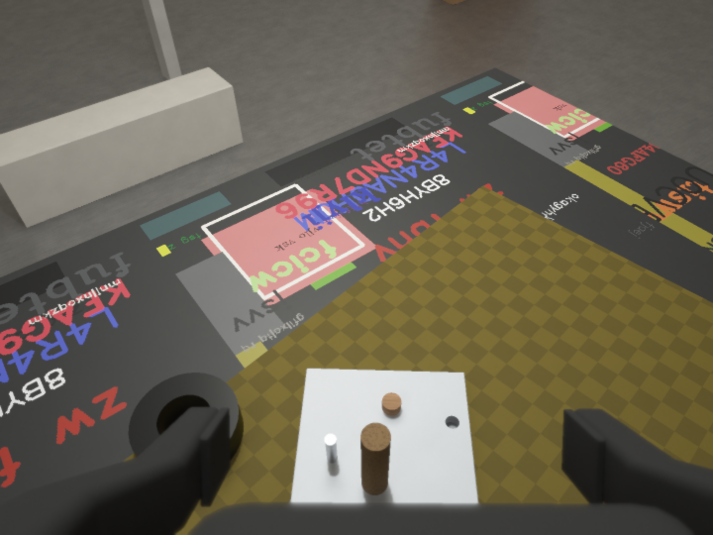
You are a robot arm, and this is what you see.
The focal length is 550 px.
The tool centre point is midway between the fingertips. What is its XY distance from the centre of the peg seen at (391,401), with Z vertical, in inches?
4.3

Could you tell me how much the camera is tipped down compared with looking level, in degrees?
46

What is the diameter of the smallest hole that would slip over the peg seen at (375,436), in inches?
0.6

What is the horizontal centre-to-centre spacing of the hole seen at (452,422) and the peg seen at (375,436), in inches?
2.4

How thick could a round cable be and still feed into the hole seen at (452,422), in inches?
0.3

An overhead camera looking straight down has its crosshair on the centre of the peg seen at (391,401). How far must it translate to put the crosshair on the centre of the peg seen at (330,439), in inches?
1.9

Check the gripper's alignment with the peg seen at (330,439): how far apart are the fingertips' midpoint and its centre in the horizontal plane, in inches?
3.2

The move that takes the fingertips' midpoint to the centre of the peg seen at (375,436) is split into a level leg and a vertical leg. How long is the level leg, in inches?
2.5

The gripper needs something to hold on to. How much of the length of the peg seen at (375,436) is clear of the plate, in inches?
2.1

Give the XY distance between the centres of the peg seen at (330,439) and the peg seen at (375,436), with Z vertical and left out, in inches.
1.1

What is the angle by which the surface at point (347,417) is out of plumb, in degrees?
90

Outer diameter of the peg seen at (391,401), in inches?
0.5

